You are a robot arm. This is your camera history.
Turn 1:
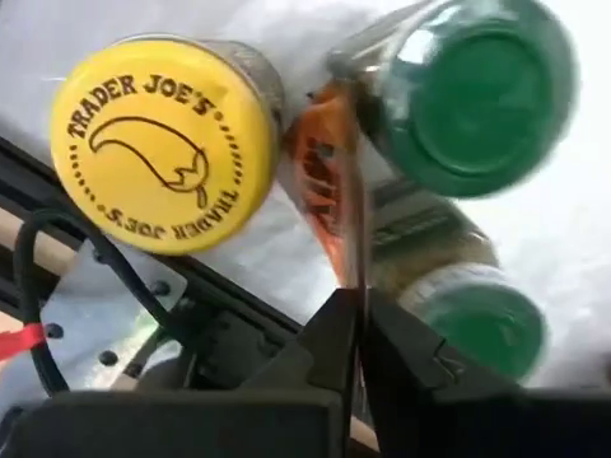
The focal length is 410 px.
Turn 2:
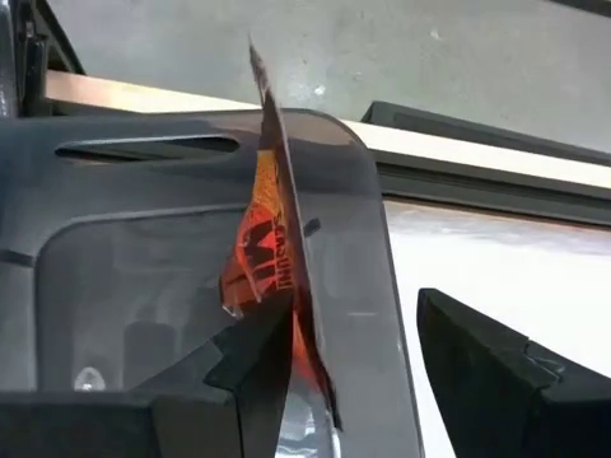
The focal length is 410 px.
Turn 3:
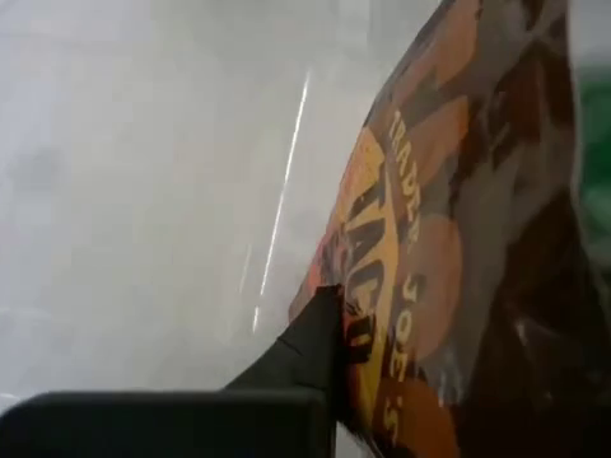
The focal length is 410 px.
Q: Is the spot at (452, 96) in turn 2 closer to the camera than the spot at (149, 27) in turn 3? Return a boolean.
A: False
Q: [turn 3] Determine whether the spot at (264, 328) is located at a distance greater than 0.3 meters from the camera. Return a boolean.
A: False
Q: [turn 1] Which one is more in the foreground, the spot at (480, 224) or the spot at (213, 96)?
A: The spot at (213, 96).
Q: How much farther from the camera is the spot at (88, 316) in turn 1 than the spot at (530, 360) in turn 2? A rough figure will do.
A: 0.15 meters.
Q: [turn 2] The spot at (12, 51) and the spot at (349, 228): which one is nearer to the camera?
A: The spot at (349, 228).
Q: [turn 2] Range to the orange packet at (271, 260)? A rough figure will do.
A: 0.13 meters.
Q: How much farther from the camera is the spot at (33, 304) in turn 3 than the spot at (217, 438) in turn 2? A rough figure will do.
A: 0.12 meters.
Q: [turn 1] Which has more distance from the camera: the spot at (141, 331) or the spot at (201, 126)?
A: The spot at (141, 331).
